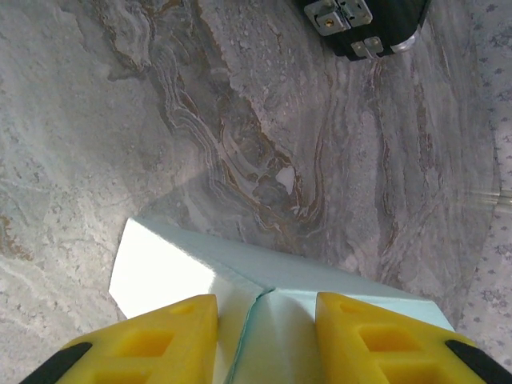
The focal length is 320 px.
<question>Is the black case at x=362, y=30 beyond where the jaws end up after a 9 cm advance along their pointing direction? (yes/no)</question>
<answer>Yes.</answer>
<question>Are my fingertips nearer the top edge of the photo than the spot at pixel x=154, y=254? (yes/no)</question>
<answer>No.</answer>
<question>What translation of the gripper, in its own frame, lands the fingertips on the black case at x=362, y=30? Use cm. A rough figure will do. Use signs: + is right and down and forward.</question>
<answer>[7, -8, 17]</answer>
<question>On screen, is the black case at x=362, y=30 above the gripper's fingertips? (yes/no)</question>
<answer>Yes.</answer>
